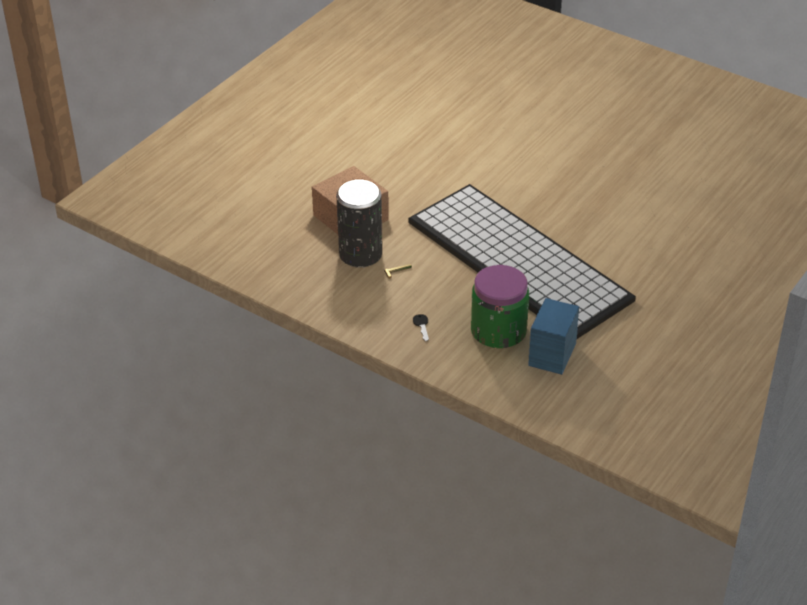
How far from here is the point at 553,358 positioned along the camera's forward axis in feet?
7.10

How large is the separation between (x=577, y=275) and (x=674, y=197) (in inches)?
10.56

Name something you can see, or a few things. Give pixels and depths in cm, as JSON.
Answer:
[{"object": "keyboard", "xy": [524, 249], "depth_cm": 235.5}, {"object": "key", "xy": [422, 324], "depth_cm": 225.3}]

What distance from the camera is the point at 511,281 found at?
2179 mm

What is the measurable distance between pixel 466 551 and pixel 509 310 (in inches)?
36.49

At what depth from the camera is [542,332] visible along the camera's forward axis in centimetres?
214.0

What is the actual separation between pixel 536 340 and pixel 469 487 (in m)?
0.98

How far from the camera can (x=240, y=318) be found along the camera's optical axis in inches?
136.06

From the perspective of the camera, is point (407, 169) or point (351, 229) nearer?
point (351, 229)

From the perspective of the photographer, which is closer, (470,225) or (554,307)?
(554,307)

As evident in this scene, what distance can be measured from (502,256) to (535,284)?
78 mm

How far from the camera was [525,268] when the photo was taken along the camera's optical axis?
2.32 meters

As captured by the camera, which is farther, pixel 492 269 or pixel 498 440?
pixel 498 440

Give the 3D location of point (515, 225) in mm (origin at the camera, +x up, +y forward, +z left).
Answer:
(118, 2397, -172)

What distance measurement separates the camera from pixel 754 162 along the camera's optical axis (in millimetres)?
2540

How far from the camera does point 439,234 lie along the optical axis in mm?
2386

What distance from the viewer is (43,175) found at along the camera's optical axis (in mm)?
3717

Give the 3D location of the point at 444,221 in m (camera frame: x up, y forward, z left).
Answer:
(0.125, 2.406, -0.063)
